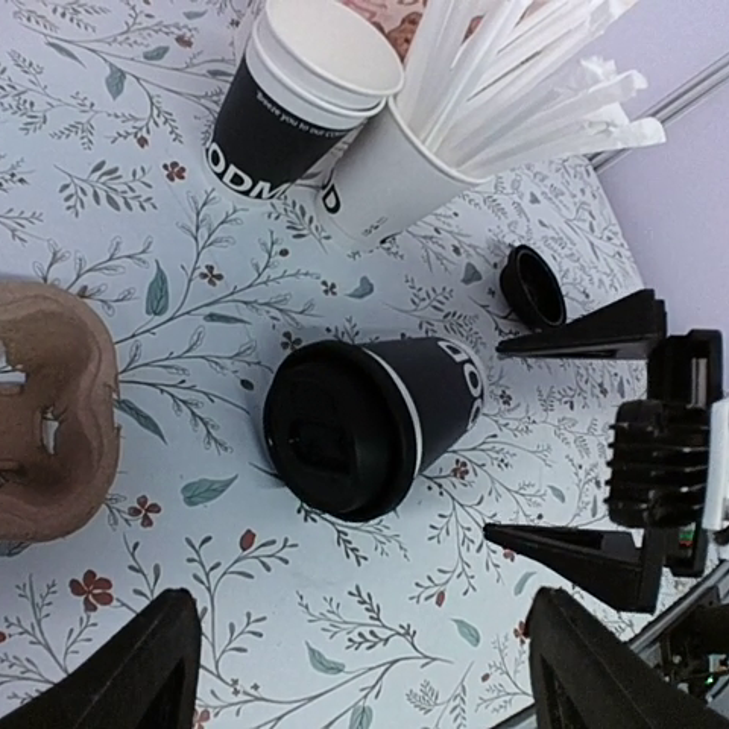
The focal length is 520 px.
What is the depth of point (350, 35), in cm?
25.1
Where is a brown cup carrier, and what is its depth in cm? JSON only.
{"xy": [0, 371], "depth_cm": 20.2}
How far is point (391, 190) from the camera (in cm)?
30.7
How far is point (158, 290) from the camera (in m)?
0.269
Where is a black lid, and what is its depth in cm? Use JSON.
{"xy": [339, 444], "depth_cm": 23.0}
